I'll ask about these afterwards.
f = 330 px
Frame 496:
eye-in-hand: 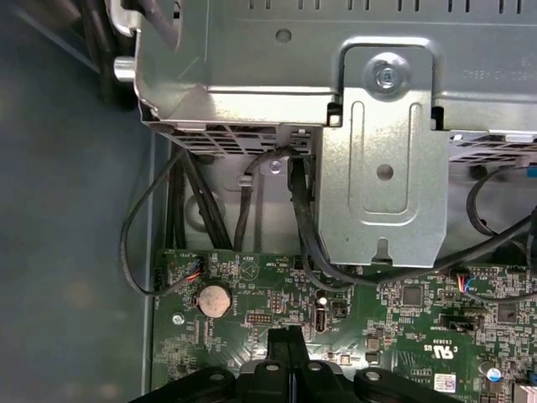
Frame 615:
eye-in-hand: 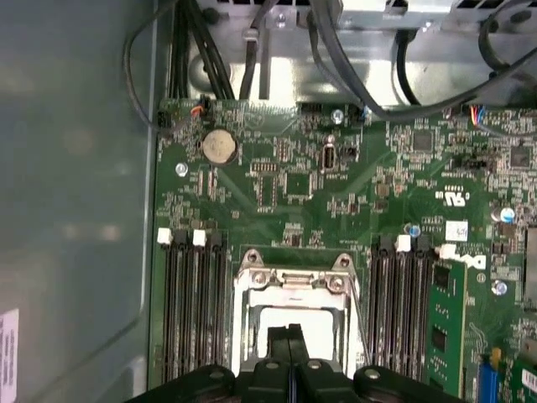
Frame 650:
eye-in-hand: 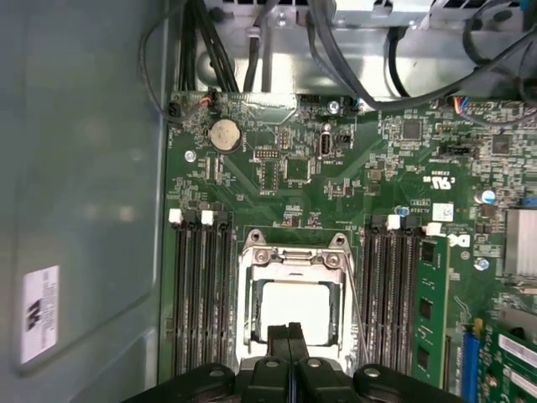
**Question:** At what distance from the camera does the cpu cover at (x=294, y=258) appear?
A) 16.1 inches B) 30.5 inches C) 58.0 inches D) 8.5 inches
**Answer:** D

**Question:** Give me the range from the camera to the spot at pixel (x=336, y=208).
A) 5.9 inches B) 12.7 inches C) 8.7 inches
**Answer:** C

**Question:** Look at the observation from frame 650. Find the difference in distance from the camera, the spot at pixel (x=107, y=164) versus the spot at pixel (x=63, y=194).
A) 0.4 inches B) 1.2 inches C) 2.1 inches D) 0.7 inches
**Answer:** B

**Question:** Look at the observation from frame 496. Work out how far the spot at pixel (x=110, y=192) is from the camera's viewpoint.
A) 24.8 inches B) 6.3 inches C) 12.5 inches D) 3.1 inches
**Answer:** B

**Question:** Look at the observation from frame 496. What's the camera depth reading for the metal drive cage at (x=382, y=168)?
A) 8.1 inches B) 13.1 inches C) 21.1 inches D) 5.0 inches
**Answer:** D

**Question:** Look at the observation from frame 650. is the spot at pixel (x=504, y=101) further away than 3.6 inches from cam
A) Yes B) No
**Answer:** A

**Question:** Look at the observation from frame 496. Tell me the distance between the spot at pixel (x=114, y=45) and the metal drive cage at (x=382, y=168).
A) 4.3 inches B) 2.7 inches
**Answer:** A

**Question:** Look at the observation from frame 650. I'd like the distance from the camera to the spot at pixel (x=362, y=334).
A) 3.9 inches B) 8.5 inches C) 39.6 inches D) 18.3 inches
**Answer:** B

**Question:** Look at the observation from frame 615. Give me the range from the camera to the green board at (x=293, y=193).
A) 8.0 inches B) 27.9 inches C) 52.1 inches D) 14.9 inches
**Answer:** A

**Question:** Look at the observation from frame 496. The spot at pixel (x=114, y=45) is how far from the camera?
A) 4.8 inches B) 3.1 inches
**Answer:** A

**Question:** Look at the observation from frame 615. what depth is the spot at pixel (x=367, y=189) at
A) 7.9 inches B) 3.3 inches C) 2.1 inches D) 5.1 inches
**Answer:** A

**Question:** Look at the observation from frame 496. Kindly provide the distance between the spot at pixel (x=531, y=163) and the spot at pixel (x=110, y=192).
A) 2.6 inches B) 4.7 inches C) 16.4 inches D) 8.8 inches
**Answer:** D

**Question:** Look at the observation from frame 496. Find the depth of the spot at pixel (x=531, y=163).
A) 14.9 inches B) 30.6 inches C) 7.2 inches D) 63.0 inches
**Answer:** C

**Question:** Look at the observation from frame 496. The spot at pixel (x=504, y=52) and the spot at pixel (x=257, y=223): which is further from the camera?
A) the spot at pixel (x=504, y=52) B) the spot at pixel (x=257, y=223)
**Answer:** B

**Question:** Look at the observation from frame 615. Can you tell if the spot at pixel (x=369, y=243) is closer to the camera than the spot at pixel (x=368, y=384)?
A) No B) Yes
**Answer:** A

